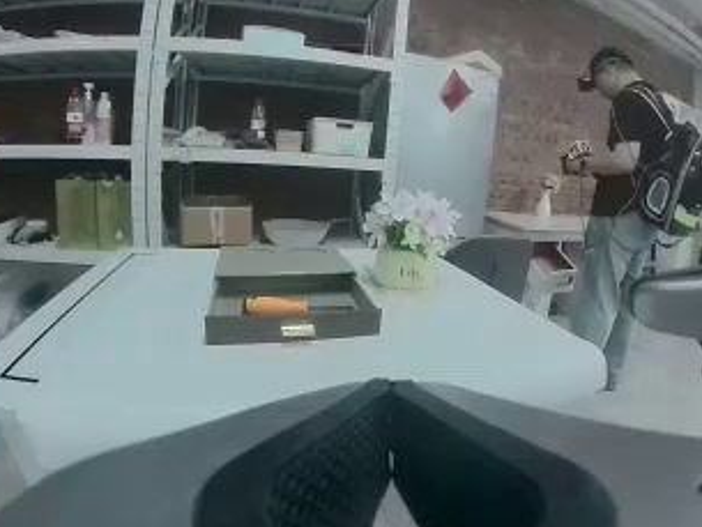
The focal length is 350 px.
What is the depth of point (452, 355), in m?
0.435
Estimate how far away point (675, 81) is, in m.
3.004
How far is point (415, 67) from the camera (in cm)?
147.0
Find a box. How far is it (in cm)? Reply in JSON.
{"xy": [212, 222], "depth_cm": 130.2}
